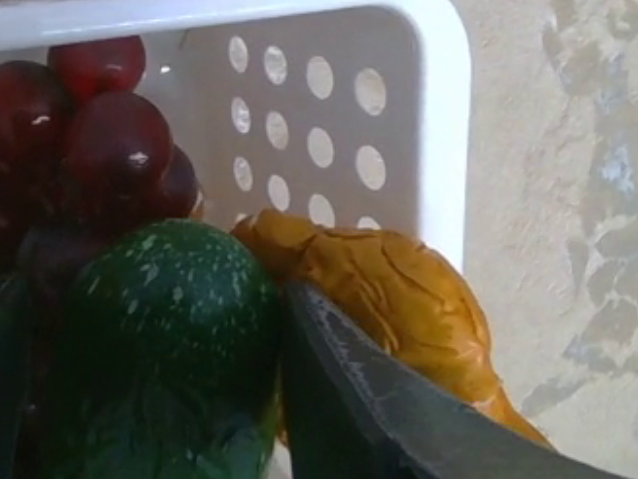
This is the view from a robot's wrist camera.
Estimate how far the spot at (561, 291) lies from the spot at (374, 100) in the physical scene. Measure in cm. 19.0 cm
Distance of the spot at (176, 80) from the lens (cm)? 20.9 cm
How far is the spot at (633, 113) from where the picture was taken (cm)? 30.9 cm
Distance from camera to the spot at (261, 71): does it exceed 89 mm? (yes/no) yes
